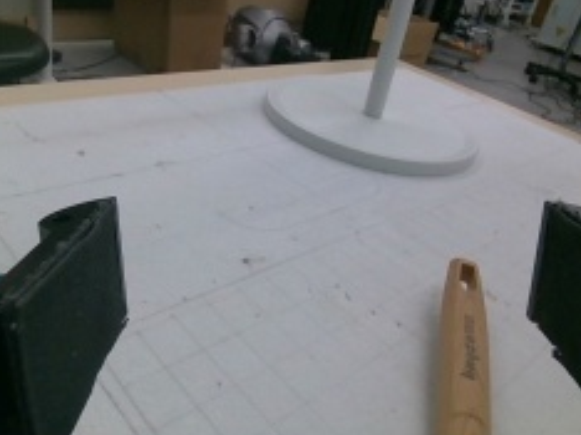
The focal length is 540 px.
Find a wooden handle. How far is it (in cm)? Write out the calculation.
Pixel: (463, 396)
Endpoints: (440, 367), (487, 367)
Apparent size = 487 - 440 = 47 px
True size ≈ 2.0 cm
Distance from the camera = focal length · true size / apparent size = 540 · 2.0 / 47 = 23.0 cm
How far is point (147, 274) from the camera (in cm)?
28.0
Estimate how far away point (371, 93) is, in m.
0.514
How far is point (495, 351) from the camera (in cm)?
27.8
